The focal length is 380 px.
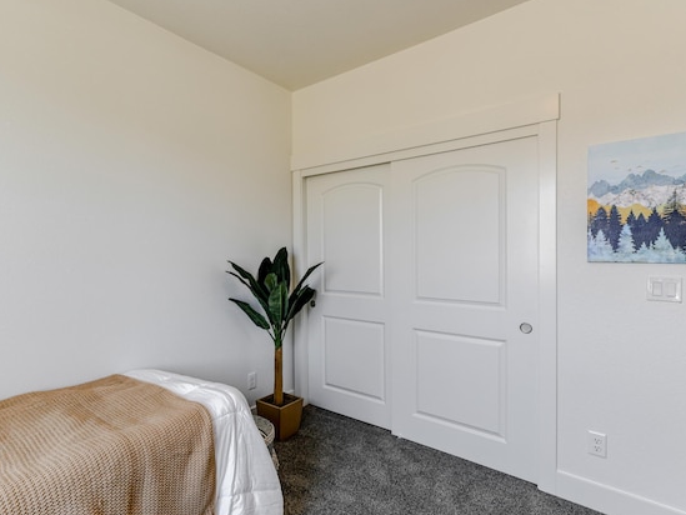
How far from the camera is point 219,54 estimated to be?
2.42 meters

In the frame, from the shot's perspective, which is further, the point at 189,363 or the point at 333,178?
the point at 333,178

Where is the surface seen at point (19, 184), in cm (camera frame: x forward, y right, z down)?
(159, -140, -32)

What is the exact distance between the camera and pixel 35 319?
1.64 meters

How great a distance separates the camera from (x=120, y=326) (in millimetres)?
1921

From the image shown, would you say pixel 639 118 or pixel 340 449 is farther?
pixel 340 449

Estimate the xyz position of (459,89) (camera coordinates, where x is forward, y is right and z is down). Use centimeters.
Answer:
(221, 66, -96)

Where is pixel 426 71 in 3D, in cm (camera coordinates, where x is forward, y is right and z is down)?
(234, 50, -112)

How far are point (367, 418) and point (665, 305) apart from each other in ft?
5.92

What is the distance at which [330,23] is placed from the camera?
2121 mm

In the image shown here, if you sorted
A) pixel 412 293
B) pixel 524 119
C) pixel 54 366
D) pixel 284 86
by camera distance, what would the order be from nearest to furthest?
pixel 54 366 → pixel 524 119 → pixel 412 293 → pixel 284 86

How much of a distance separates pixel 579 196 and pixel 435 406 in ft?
4.59

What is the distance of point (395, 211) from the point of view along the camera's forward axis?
248 centimetres

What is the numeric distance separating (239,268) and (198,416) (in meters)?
1.09

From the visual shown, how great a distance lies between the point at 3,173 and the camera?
5.06 ft

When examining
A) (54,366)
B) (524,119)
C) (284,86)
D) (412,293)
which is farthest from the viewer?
(284,86)

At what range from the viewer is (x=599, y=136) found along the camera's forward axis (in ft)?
5.92

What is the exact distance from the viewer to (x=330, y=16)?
2069 millimetres

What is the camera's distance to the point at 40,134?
5.44 ft

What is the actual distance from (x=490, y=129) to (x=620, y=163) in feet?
2.01

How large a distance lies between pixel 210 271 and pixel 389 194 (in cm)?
126

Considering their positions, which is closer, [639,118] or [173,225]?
[639,118]

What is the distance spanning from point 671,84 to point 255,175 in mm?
2240
